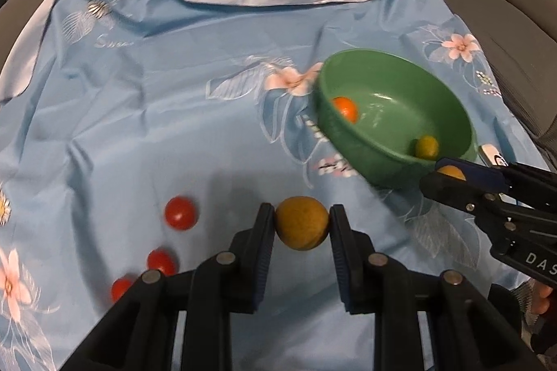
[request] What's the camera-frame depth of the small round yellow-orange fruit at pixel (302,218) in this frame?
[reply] approx. 10.7 centimeters
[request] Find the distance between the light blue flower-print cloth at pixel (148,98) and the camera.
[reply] approx. 26.9 centimeters
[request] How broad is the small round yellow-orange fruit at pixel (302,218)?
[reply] approx. 2.4 centimeters
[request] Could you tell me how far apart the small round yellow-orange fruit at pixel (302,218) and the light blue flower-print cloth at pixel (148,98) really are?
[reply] approx. 27.2 centimeters
